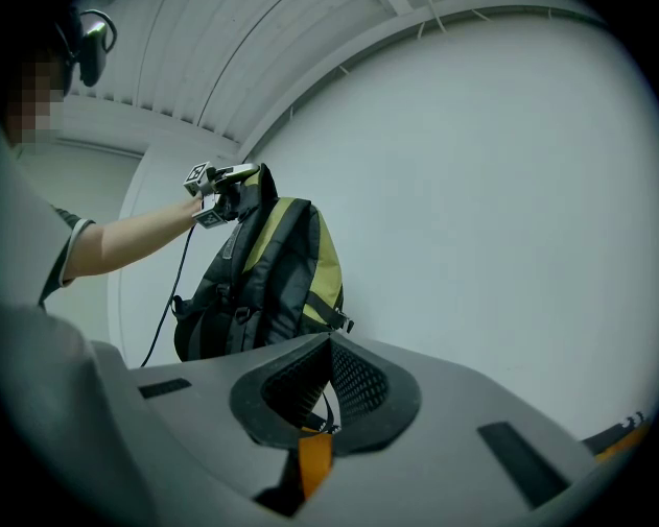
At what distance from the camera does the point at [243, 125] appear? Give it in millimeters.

It's roughly 1368mm from the lens.

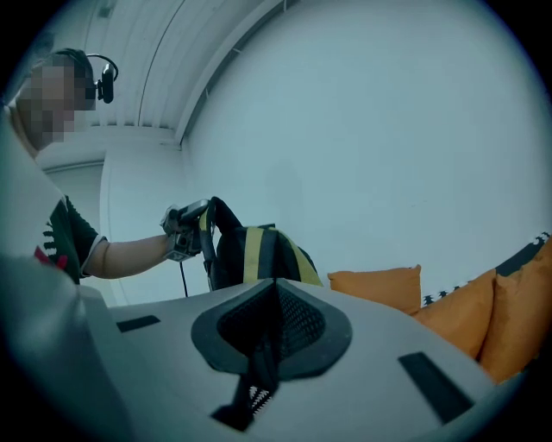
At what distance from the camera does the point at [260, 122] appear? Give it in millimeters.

It's roughly 708mm from the lens.

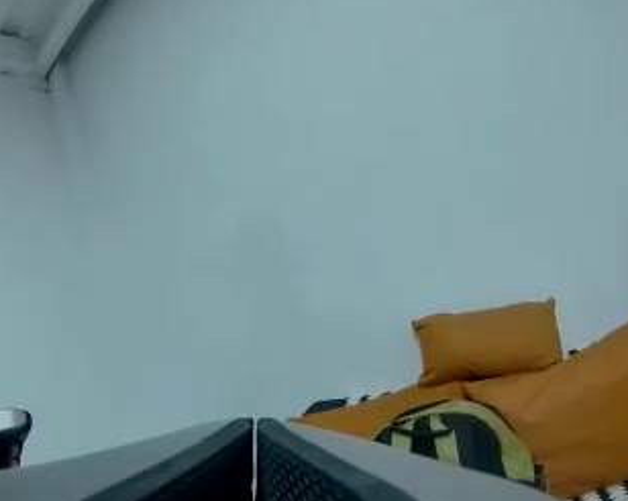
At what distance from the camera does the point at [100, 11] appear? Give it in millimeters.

It's roughly 1310mm from the lens.

